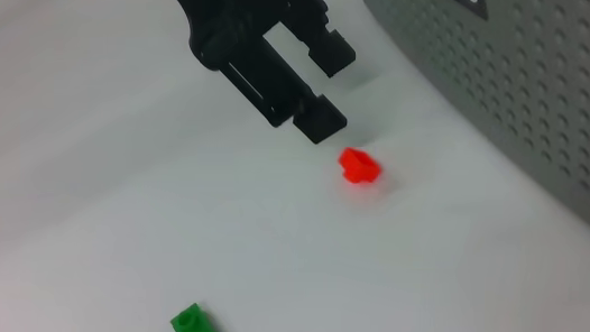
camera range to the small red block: 34.9 cm.
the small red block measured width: 2.2 cm.
